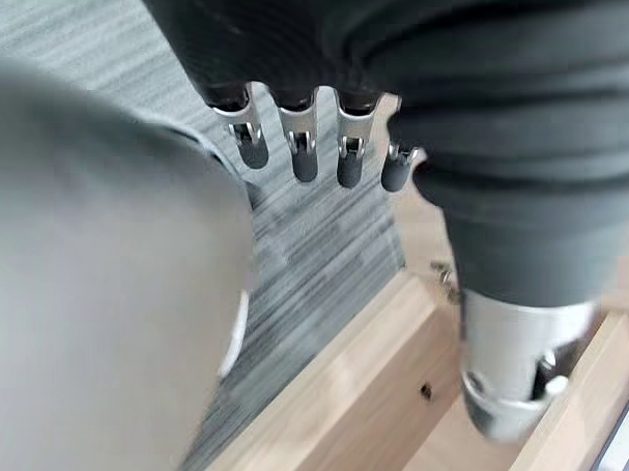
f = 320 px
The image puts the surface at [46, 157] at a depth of 0.079 m.
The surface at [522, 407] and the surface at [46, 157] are 0.125 m apart.
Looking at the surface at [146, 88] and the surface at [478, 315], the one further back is the surface at [146, 88].
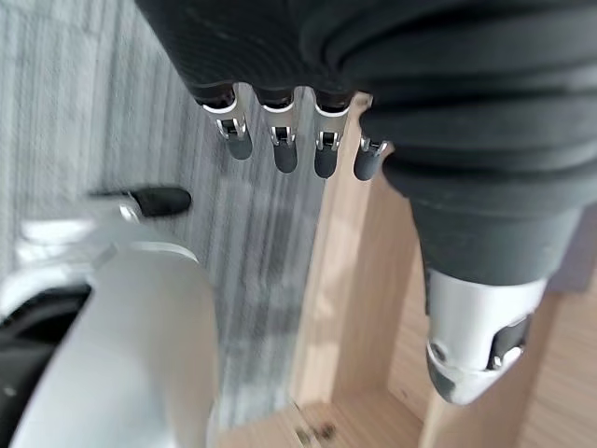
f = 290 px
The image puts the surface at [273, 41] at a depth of 0.066 m.
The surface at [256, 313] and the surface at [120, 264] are 0.585 m apart.
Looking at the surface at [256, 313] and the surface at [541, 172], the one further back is the surface at [256, 313].
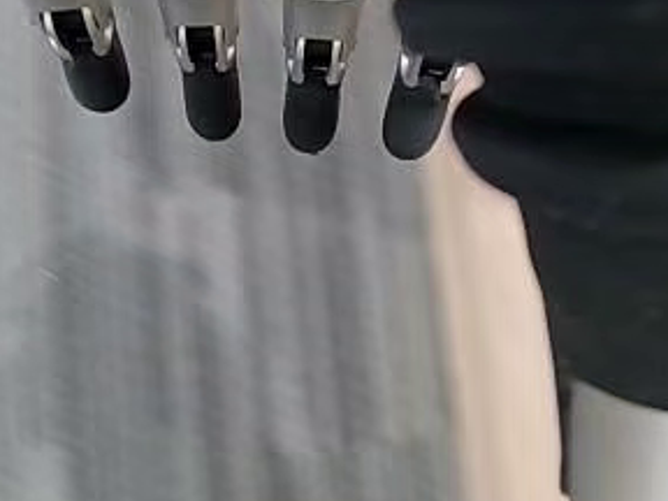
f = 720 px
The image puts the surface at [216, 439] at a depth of 0.630 m.
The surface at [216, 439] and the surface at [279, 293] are 0.148 m apart.
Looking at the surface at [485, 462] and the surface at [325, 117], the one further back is the surface at [485, 462].
